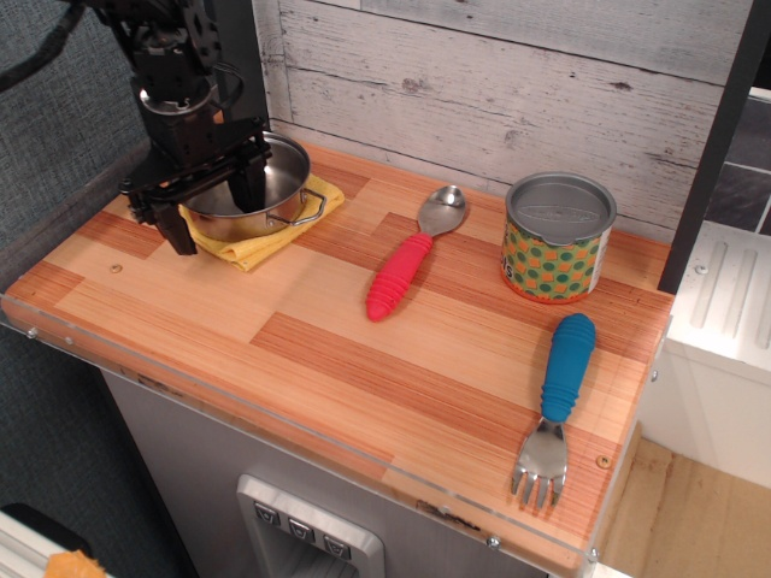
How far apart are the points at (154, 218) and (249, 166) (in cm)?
6.9
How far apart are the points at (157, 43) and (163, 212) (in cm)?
10.3
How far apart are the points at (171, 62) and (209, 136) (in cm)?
5.8
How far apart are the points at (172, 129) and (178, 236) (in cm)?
7.7
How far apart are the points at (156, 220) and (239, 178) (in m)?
0.067
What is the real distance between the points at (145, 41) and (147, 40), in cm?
0.2
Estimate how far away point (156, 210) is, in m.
0.450
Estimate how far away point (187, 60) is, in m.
0.398
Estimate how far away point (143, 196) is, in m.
0.455
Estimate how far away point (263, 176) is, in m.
0.491
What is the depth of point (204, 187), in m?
0.475
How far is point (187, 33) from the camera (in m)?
0.402
